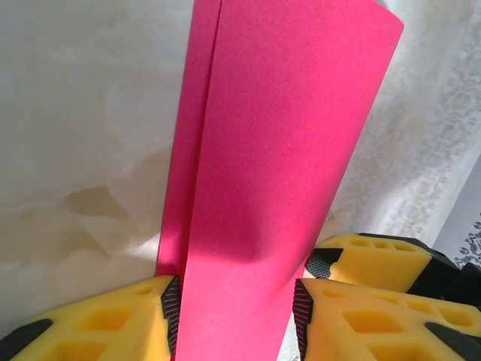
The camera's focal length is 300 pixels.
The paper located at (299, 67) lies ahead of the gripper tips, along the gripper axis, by 2.9 cm.
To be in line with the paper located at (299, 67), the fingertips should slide 1.9 cm right.
